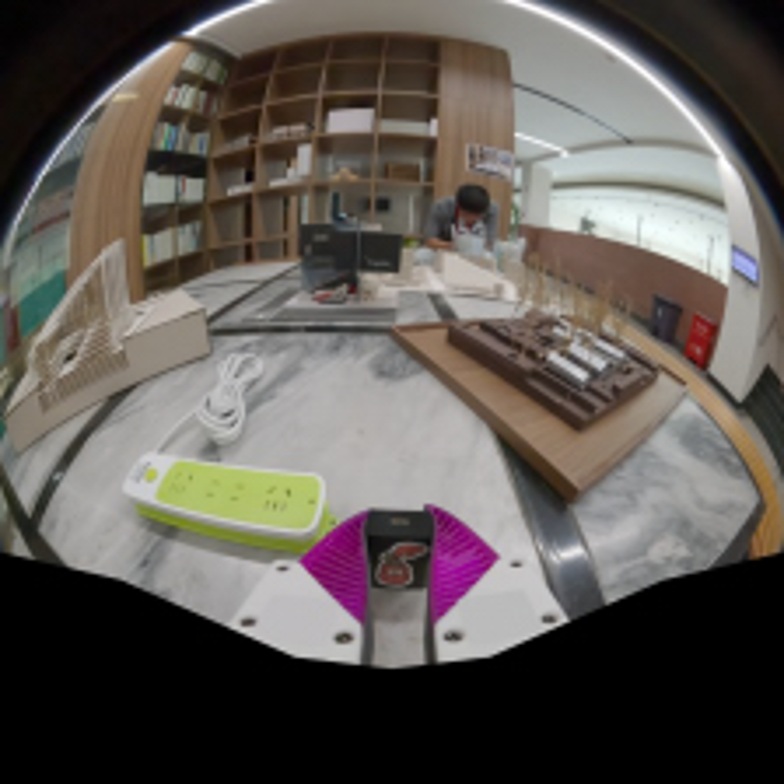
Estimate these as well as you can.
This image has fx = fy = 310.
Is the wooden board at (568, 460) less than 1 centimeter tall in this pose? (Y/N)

N.

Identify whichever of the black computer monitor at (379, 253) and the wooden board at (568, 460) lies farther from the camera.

The black computer monitor.

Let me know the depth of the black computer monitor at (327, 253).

Approx. 78.0 centimeters.

